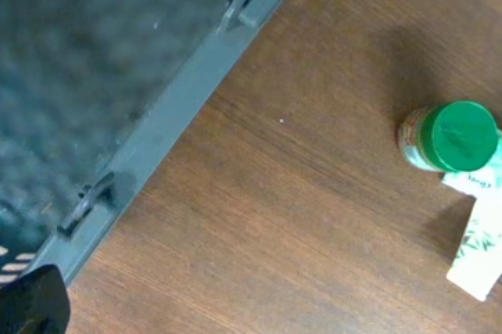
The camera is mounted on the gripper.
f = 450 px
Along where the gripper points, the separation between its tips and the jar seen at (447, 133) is 29.2 centimeters.
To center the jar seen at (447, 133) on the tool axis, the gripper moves 13.9 centimeters right and 11.1 centimeters down.
